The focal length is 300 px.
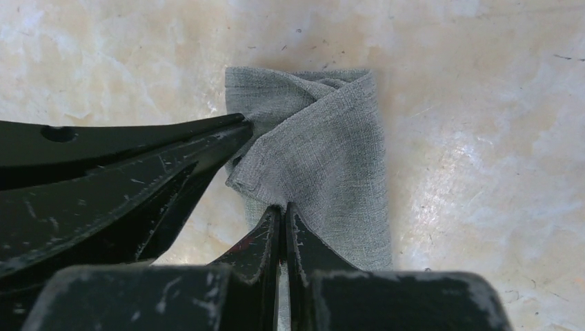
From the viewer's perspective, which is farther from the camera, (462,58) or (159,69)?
(159,69)

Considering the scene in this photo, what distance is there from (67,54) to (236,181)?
0.615 feet

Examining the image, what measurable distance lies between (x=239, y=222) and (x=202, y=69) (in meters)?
0.103

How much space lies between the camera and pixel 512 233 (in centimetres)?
15.9

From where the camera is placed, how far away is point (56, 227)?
0.252 ft

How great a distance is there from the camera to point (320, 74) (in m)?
0.165

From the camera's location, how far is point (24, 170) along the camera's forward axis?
82mm

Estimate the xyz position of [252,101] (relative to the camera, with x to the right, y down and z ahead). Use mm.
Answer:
(-23, -37, 169)

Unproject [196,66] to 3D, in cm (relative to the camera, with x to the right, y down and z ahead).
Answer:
(-6.1, -6.4, 18.7)

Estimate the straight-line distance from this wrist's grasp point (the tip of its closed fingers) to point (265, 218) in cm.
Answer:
3.3

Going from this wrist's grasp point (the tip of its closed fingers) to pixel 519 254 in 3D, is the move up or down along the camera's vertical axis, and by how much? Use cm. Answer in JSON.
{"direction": "down", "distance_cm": 2.7}

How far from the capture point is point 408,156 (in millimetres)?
165

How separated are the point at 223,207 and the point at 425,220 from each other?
130mm

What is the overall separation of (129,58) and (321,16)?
0.132 meters

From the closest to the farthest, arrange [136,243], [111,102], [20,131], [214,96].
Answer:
[20,131]
[136,243]
[214,96]
[111,102]

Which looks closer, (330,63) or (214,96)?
(330,63)

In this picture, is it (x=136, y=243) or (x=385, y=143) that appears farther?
(x=385, y=143)

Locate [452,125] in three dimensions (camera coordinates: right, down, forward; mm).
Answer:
(83, -22, 155)

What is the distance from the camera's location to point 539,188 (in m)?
0.151

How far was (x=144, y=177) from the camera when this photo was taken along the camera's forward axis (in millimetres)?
104

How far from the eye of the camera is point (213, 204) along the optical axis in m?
0.209

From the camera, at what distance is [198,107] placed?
0.194m

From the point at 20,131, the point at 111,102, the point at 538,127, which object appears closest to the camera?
the point at 20,131

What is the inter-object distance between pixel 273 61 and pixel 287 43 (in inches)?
0.51

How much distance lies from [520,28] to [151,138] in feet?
0.560

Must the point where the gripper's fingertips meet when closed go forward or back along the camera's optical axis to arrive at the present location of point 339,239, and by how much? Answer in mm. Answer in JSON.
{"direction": "forward", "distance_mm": 33}

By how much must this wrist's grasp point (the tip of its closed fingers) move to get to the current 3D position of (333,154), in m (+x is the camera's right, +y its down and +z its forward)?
(0.026, -0.027, 0.012)
